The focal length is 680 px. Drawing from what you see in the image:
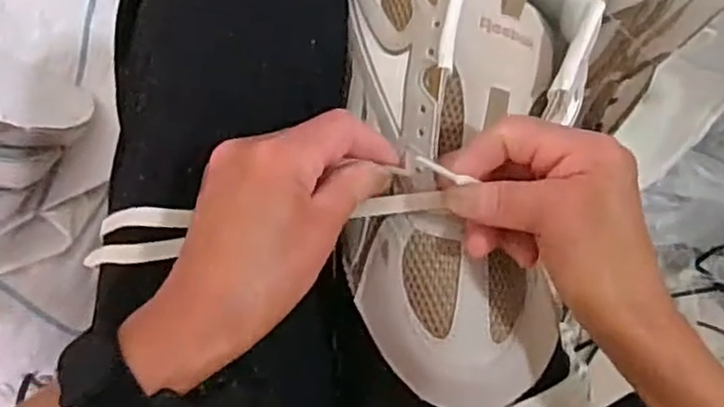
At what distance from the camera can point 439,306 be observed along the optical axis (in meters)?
0.319

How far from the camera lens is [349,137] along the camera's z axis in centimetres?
29.1

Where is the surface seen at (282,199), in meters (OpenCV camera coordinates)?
(-0.030, -0.002, 0.268)

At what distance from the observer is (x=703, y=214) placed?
2.104 ft

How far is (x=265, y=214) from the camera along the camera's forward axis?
0.869 ft

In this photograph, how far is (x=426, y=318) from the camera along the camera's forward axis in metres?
0.321

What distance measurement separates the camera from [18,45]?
25.20 inches

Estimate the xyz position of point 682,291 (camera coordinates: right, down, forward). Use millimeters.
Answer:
(320, 87, 672)

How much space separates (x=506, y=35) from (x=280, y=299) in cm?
16.8

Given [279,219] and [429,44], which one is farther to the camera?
[429,44]

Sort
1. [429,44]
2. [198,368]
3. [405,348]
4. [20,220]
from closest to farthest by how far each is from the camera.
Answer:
[198,368] < [429,44] < [405,348] < [20,220]

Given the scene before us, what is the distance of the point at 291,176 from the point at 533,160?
0.327 ft

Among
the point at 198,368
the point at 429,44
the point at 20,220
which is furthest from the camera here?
the point at 20,220

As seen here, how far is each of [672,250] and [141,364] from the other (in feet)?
1.852

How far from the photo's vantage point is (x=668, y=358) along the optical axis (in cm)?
26.1

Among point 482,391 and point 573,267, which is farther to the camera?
point 482,391

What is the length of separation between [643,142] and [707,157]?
2.40 inches

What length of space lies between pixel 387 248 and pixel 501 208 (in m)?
0.070

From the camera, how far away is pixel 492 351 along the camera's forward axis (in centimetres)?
31.9

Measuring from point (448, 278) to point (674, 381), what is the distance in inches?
4.08

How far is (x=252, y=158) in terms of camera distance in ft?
0.870

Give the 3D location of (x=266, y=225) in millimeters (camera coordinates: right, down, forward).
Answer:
(-36, 8, 265)

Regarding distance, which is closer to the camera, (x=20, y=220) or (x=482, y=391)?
(x=482, y=391)
